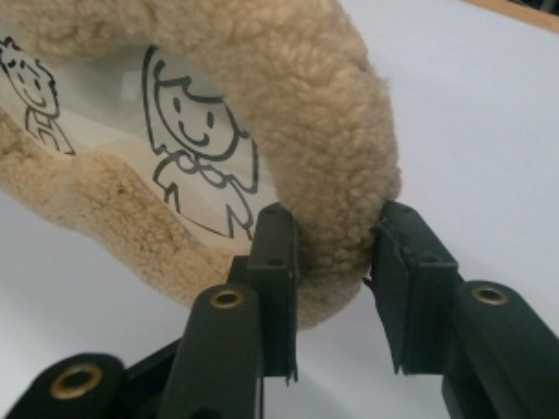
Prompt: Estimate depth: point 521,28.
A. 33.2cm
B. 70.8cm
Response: A

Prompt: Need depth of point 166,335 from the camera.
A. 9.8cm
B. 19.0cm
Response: B

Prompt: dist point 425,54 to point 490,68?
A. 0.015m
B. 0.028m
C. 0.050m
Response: C

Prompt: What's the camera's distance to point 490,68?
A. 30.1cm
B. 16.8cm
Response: A

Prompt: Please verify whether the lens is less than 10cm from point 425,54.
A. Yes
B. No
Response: B

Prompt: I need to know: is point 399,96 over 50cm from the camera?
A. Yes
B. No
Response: B

